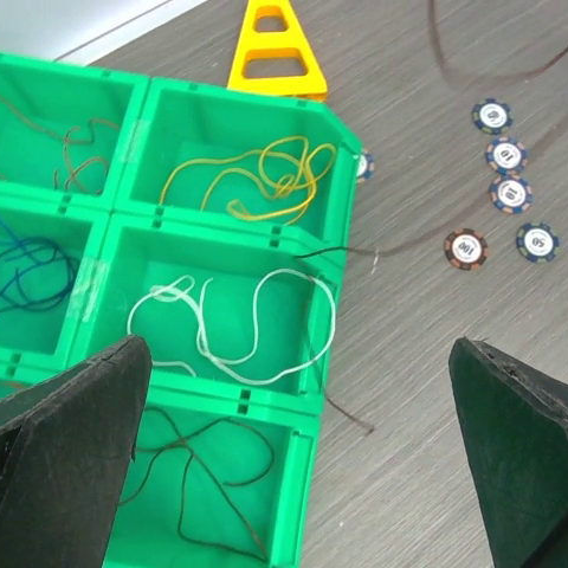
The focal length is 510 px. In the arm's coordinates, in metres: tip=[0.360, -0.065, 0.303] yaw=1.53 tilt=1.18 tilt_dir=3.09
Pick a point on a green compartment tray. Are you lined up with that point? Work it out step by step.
Green compartment tray: pixel (36, 105)
Where the gripper would land if it went straight down: (302, 408)
Gap right in the picture ≈ -0.243 m
Gap up in the picture ≈ 0.267 m
Picture right, in the arm's axes = (cos(yaw), sin(yaw)) = (cos(1.53), sin(1.53)) = (0.041, 0.999)
Picture up, in the arm's axes = (-sin(yaw), cos(yaw)) = (-0.999, 0.041)
Move = gap right * picture right + gap up * picture up = -0.243 * (0.041, 0.999) + 0.267 * (-0.999, 0.041) = (-0.277, -0.232) m
Goal = tip + move = (0.360, -0.065) + (-0.277, -0.232) = (0.083, -0.297) m
Length of the move = sqrt((-0.277)^2 + (-0.232)^2) = 0.361 m
Lined up (within 0.02 m)? 0.361 >= 0.02, so no
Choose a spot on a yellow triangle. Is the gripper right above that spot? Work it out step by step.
Yellow triangle: pixel (284, 44)
Where the gripper would land if it went straight down: (302, 408)
Gap right in the picture ≈ -0.019 m
Gap up in the picture ≈ 0.352 m
Picture right, in the arm's axes = (cos(yaw), sin(yaw)) = (cos(1.53), sin(1.53)) = (0.041, 0.999)
Picture up, in the arm's axes = (-sin(yaw), cos(yaw)) = (-0.999, 0.041)
Move = gap right * picture right + gap up * picture up = -0.019 * (0.041, 0.999) + 0.352 * (-0.999, 0.041) = (-0.352, -0.005) m
Goal = tip + move = (0.360, -0.065) + (-0.352, -0.005) = (0.008, -0.070) m
Length of the move = sqrt((-0.352)^2 + (-0.005)^2) = 0.352 m
Lined up (within 0.02 m)? 0.352 >= 0.02, so no
